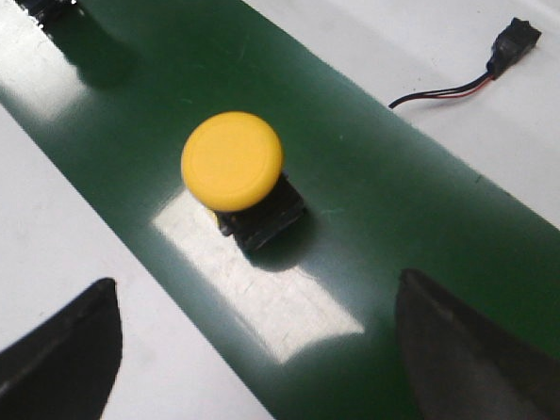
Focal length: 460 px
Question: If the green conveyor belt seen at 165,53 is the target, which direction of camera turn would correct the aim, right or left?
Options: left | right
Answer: left

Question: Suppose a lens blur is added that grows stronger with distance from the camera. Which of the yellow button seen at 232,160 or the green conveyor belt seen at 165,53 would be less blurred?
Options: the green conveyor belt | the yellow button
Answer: the yellow button

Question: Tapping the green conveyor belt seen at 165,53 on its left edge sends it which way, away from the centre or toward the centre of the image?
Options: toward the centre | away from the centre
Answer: toward the centre

